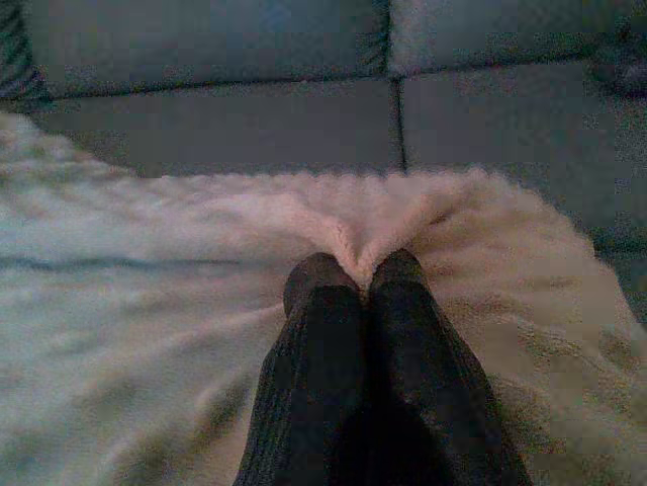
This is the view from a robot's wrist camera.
**Out of the spot at pixel (x=411, y=309) and the spot at pixel (x=413, y=26), which is closer in?**
the spot at pixel (x=411, y=309)

**How much depth separates the spot at pixel (x=123, y=417) from the spot at pixel (x=601, y=301), in inches?**
0.9 inches

**Camera distance of the spot at pixel (x=462, y=324), in inches?**
3.8 inches

**Does the camera see the spot at pixel (x=152, y=289) at a greater distance than the spot at pixel (x=175, y=431)? (yes/no)**
yes

